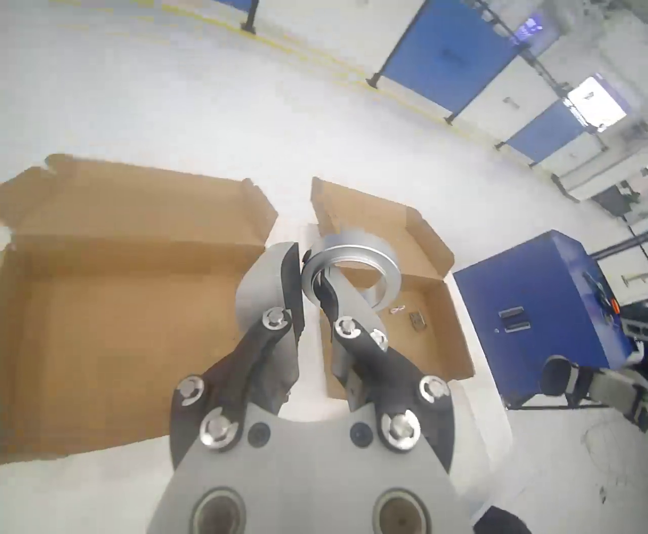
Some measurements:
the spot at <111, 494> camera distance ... 0.24 metres
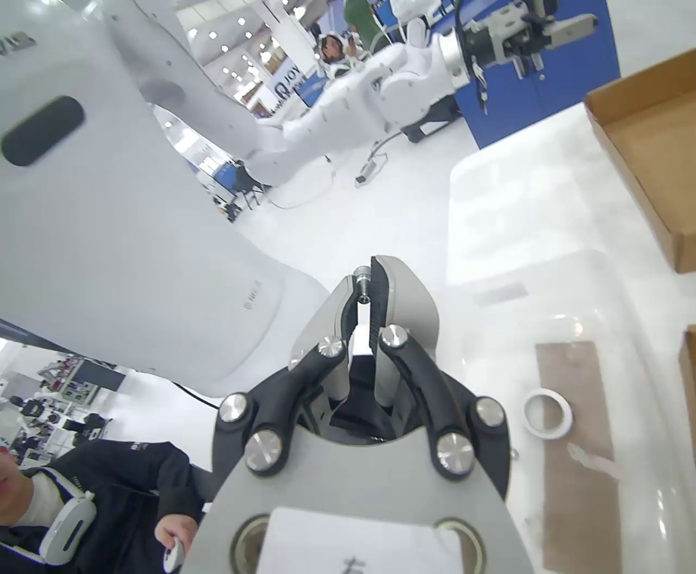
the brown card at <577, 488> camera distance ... 0.22 metres
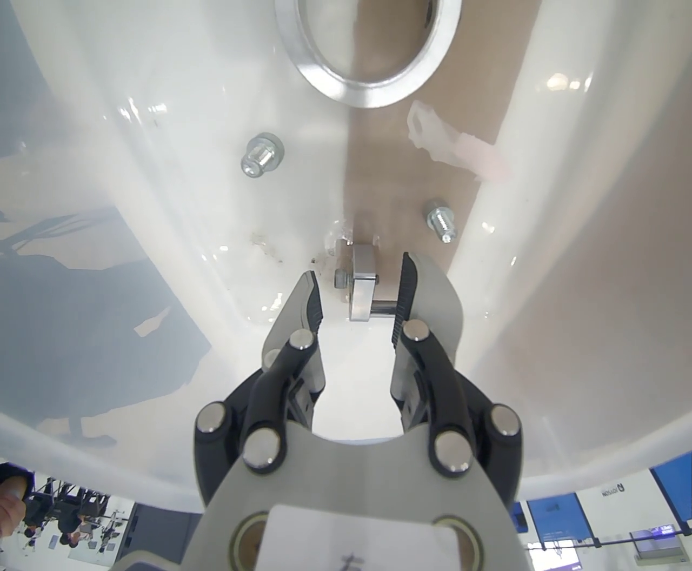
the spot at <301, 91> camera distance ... 0.09 metres
